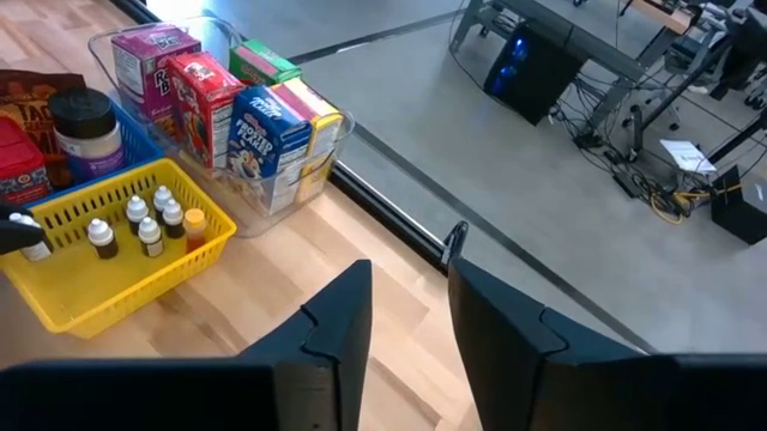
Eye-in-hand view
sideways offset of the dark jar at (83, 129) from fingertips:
0.259 m to the left
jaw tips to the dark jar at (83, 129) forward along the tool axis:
0.229 m
